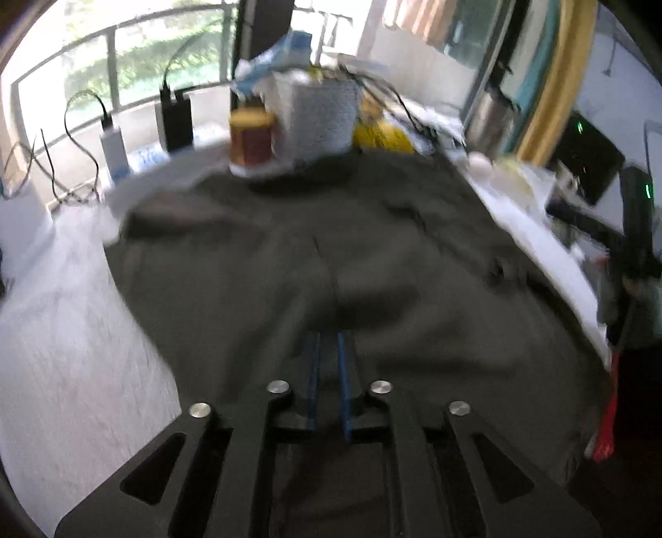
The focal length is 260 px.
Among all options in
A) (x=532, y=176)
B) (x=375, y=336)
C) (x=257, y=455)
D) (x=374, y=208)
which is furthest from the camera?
(x=532, y=176)

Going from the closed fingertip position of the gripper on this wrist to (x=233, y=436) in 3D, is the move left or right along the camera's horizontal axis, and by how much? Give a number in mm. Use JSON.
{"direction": "left", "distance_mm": 25}

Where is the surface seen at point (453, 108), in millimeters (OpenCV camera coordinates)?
(903, -1168, 1395)

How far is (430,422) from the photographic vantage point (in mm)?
63

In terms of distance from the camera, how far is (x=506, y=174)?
0.353 meters

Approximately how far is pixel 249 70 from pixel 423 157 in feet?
0.886

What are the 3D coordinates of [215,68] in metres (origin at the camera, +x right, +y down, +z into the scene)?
(-0.751, -1.356, 1.186)

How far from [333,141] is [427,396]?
0.947 feet

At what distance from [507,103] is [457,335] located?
42.6cm

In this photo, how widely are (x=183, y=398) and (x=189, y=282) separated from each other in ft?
0.267

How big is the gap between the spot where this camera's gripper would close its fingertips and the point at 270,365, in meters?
0.047

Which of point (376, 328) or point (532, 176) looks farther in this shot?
point (532, 176)

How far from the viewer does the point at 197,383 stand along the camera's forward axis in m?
0.129

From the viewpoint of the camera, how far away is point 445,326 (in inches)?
7.44

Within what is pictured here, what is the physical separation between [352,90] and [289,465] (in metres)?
0.344

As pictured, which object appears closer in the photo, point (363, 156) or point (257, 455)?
point (257, 455)

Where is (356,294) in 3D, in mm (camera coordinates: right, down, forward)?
(22, 17, 188)

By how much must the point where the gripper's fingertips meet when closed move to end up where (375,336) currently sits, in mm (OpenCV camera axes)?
(34, 11, 43)

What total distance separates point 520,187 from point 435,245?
0.920ft

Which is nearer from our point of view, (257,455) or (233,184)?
(257,455)

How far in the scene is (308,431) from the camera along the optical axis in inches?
2.51

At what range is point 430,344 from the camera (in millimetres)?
177

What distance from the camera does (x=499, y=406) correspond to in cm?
15.3

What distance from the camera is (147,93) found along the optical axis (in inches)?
40.84

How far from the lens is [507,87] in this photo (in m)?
0.599

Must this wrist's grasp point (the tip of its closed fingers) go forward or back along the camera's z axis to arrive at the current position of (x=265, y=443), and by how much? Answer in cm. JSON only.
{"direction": "back", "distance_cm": 7.7}

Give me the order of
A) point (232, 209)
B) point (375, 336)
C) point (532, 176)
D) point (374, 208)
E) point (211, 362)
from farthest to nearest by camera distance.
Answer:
point (532, 176) → point (374, 208) → point (232, 209) → point (375, 336) → point (211, 362)
